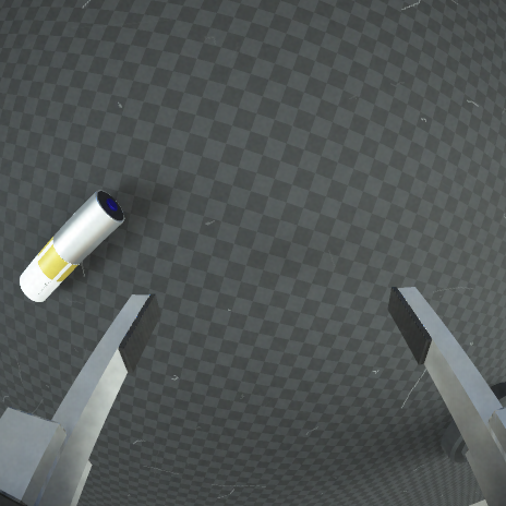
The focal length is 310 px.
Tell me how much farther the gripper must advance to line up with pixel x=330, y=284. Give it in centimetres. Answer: 4.1 cm
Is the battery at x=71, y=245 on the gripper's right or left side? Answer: left
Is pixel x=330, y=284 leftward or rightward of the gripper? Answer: right
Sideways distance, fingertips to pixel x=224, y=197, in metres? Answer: left by 0.021 m
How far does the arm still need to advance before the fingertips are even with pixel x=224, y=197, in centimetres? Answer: 4.1 cm
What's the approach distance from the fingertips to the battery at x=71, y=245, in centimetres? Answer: 1.4 cm
